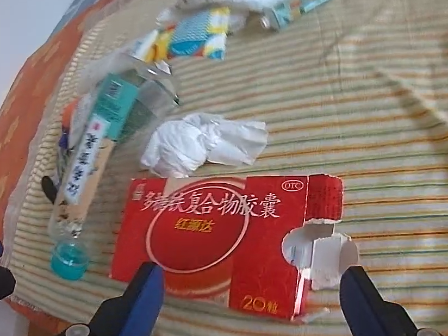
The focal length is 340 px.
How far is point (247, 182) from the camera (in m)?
0.187
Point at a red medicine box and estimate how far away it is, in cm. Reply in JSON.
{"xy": [216, 234], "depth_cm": 18.5}
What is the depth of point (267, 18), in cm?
26.0
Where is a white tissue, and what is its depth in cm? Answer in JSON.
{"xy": [179, 146], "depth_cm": 22.2}
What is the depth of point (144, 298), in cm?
9.4
